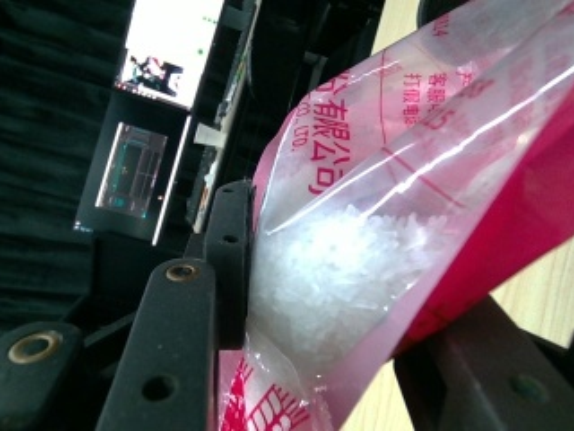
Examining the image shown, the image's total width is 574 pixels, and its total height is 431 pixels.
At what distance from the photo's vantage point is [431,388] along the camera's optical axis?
0.067m

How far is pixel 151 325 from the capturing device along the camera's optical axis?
61mm

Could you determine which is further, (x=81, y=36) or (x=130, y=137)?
(x=81, y=36)

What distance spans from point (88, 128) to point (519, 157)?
7.108 feet

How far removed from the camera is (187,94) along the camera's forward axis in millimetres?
1638

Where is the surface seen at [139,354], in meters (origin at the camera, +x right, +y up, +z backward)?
(-0.022, -0.020, -0.055)

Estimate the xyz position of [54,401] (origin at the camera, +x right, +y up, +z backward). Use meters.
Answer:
(-0.031, -0.025, -0.049)

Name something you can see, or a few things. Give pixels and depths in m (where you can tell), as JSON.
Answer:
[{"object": "lit screen", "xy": [167, 49], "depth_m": 1.607}, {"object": "bag", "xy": [442, 169]}]

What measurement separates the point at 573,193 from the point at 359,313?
0.036 metres

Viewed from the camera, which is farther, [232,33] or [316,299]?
[232,33]

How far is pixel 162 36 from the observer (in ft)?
5.246

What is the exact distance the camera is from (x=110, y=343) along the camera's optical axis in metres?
0.068

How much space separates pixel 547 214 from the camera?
5.8 centimetres

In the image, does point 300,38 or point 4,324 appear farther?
point 4,324

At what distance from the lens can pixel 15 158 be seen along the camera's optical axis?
1.858 metres

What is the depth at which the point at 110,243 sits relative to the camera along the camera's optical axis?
171.8 centimetres

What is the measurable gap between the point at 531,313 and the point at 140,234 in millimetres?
1621

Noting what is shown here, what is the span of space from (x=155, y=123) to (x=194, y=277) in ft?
5.558
